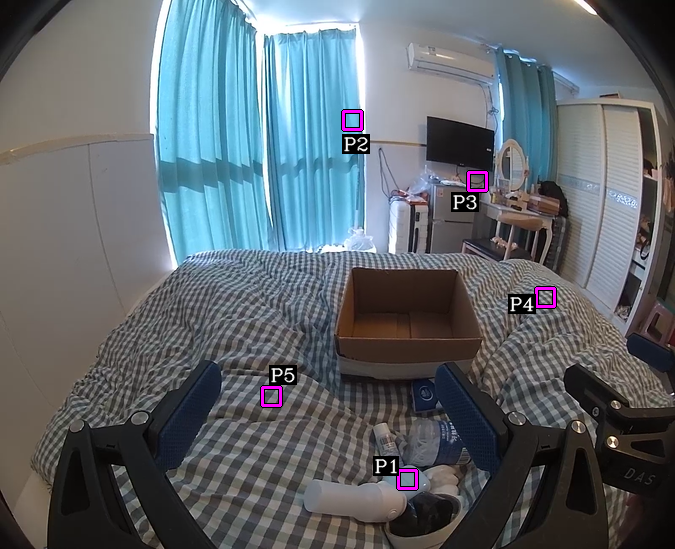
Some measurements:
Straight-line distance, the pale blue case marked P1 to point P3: 267 centimeters.
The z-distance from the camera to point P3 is 210 centimeters.
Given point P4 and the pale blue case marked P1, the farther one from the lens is point P4.
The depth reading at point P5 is 29 centimeters.
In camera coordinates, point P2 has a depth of 206 centimeters.
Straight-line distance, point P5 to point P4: 63 centimeters.
